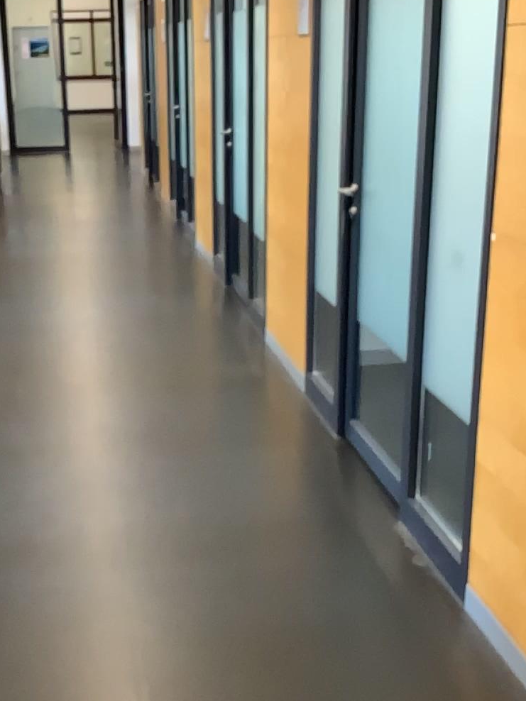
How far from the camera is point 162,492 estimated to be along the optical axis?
4.15m

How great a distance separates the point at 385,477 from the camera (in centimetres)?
416

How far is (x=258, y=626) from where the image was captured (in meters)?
3.17

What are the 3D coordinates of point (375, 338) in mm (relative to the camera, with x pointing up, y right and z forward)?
(42, 429, 4434)

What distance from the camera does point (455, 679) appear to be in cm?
290

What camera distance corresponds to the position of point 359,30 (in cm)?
452

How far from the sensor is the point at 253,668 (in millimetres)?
2946

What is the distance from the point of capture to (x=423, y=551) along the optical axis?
11.7 feet

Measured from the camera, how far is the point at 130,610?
10.7ft

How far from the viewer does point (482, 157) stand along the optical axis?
3314mm
